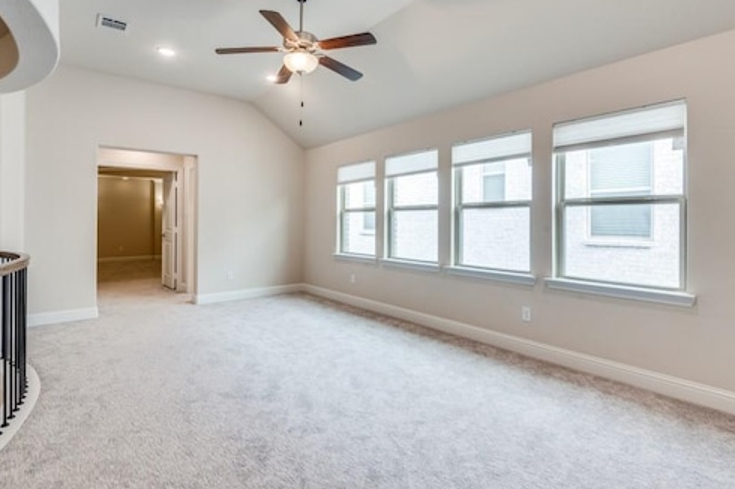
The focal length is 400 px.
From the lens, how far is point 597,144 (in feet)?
11.1

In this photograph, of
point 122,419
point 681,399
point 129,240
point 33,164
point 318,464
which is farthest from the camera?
point 129,240

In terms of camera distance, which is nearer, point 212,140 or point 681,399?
point 681,399

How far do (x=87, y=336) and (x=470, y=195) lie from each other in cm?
441

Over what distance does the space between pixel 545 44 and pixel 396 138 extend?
2.24 metres

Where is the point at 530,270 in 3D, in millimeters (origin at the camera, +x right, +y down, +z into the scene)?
(1545, 241, 3897)

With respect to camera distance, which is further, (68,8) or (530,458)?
(68,8)

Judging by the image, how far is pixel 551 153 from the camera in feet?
12.1

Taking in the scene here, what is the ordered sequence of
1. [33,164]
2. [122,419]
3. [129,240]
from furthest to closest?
[129,240] > [33,164] > [122,419]

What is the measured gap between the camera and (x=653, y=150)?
3187 mm

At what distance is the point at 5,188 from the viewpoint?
3884 mm

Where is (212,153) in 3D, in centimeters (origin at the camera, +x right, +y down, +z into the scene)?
(-234, -137, 588)

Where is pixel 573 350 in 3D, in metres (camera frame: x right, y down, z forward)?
(1.78, 0.91, 3.58)

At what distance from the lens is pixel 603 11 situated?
2902mm

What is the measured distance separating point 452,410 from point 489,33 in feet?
10.0

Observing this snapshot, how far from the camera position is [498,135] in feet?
13.4

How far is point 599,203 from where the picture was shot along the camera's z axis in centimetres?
343

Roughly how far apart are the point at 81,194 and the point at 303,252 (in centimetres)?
337

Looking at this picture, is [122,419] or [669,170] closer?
[122,419]

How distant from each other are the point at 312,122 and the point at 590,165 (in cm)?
391

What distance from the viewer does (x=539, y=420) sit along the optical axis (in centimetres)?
266

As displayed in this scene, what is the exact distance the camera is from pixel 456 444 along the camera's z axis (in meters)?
2.37

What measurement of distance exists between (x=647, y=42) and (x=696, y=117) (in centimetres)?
66
